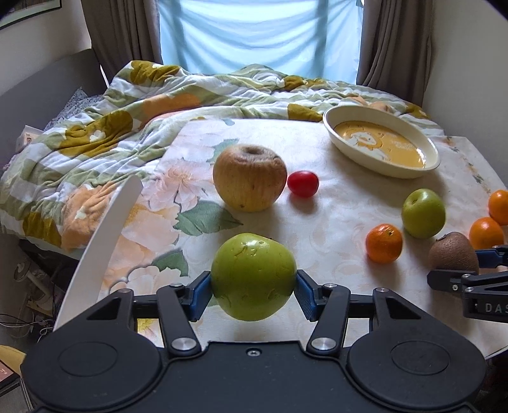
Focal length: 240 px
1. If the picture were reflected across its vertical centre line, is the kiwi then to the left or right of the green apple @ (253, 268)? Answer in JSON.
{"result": "left"}
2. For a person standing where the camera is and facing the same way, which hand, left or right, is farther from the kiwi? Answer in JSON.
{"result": "left"}
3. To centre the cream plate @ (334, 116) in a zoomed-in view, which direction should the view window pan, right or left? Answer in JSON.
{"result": "right"}
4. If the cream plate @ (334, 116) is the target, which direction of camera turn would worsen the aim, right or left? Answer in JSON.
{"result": "left"}
